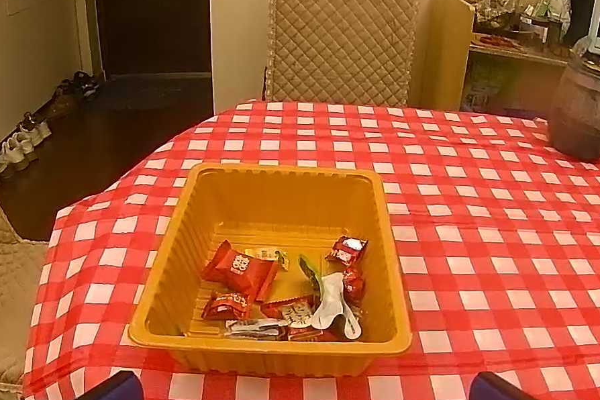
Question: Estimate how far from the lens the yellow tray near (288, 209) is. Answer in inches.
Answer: approximately 22.7 inches

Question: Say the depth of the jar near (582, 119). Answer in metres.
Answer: approximately 0.746 metres

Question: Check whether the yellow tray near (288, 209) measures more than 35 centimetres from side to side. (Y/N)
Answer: N

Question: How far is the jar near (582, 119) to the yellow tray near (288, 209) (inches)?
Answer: approximately 21.8 inches

